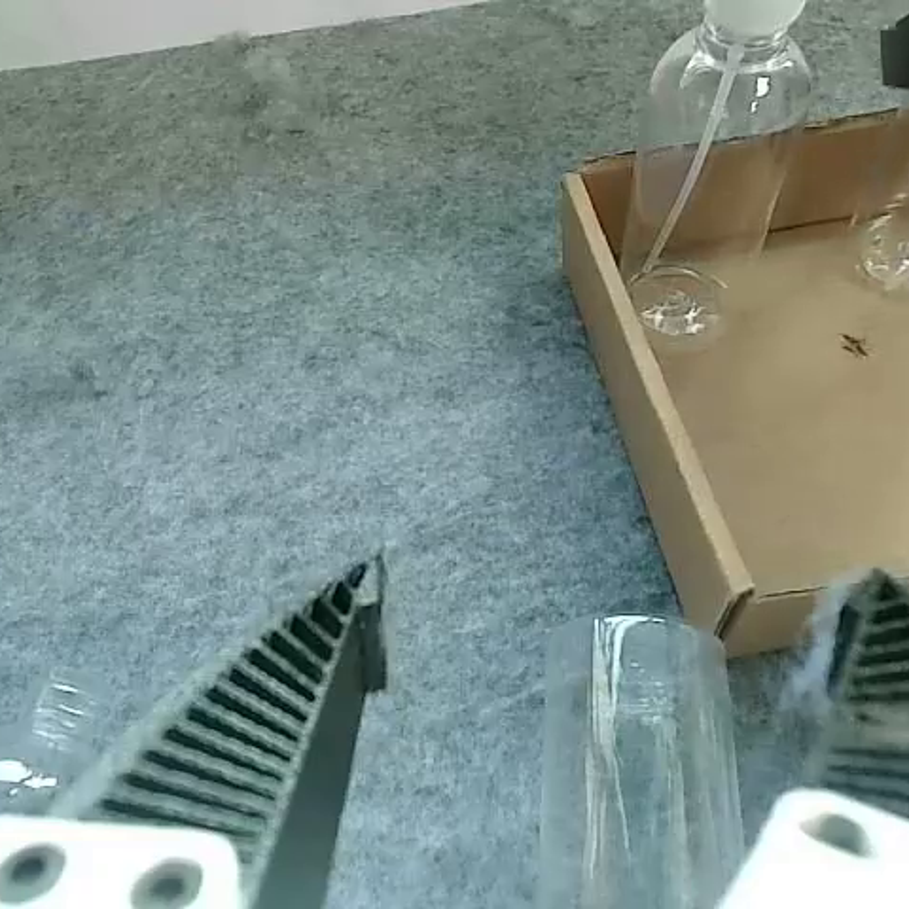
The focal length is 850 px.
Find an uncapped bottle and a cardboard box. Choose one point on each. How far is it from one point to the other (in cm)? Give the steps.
Uncapped bottle: pixel (639, 760), depth: about 20.9 cm
Cardboard box: pixel (654, 419), depth: about 21.9 cm
Difference in the image plane: about 8.4 cm
Depth difference = 21.9 - 20.9 = 1.0 cm
Total distance = sqrt(difference in the image plane^2 + depth difference^2) = sqrt(8.4^2 + 1.0^2) = 8.5 cm
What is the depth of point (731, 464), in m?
0.251
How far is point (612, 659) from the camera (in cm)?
22.3
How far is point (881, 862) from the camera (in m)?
0.073
